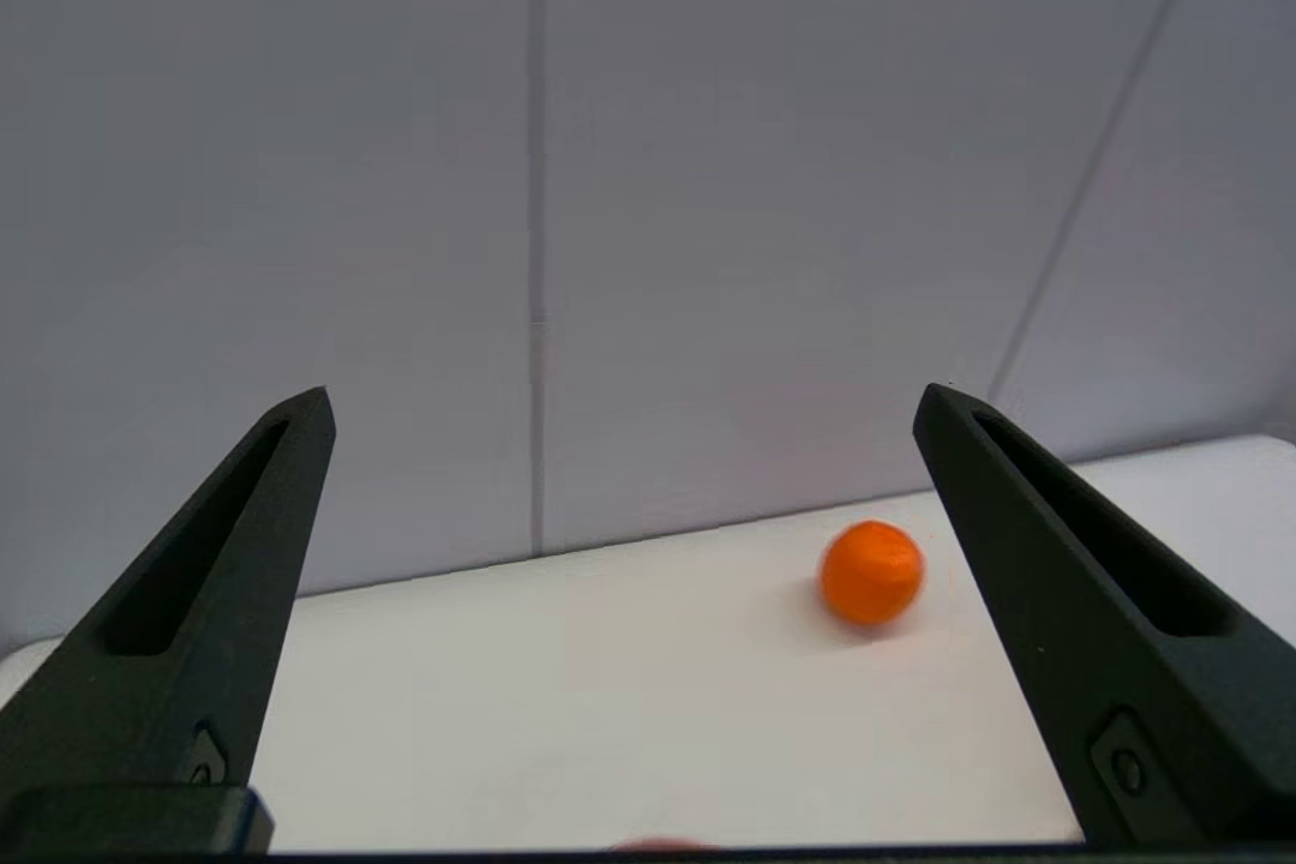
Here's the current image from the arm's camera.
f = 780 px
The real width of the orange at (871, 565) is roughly eight centimetres.
